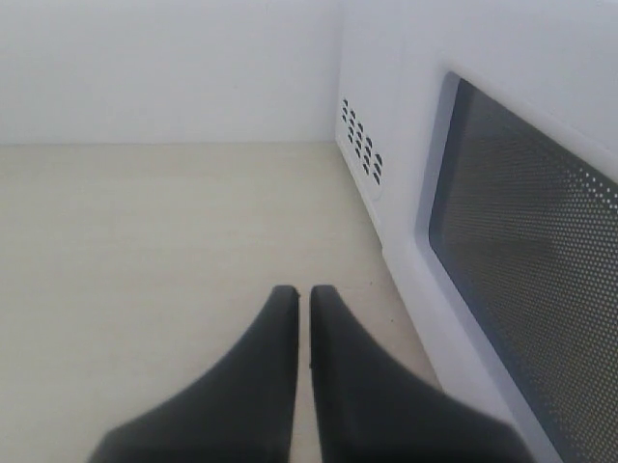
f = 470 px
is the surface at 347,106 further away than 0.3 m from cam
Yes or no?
yes
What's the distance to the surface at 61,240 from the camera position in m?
0.464 m
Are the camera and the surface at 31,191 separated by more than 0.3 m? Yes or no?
yes
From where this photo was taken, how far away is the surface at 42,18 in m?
0.539 m
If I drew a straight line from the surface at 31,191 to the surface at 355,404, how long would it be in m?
0.580 m
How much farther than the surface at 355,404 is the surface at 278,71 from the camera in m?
0.541 m
